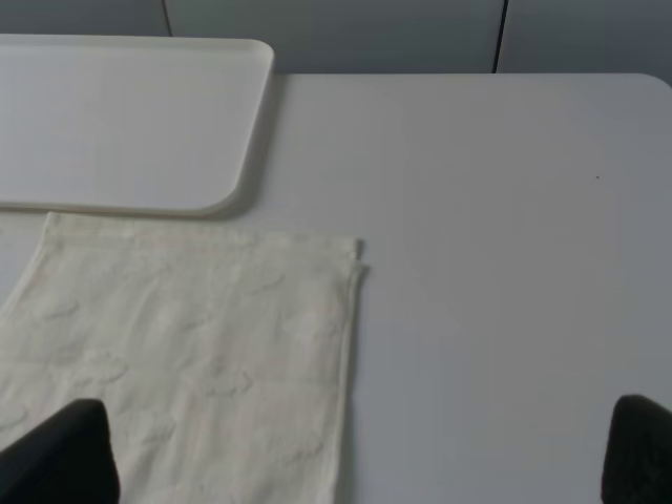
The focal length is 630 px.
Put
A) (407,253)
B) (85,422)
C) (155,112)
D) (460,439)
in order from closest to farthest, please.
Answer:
(85,422) < (460,439) < (407,253) < (155,112)

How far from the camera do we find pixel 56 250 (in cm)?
49.7

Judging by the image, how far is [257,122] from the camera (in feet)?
1.946

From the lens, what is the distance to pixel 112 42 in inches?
27.17

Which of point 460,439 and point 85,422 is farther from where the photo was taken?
point 460,439

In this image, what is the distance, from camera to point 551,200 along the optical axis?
52.4 cm

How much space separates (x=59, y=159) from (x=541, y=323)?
1.408 feet

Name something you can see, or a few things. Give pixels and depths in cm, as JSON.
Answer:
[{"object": "cream towel", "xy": [190, 358], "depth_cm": 42.6}, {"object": "tray", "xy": [127, 117], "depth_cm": 60.9}]

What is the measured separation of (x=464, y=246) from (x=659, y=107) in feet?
0.887

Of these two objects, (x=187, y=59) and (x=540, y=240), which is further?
(x=187, y=59)

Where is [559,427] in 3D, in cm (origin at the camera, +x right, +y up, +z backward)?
(13.8, -10.5, -39.0)

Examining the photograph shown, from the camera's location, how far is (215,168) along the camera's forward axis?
55.7 cm

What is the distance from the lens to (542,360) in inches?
16.62

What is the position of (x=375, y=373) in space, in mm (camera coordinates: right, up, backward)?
(28, -77, -418)

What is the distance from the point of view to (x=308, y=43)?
69.9 centimetres

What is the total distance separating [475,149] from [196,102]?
27.2 centimetres

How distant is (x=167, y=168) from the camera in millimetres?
558

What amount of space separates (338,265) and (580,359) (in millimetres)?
180
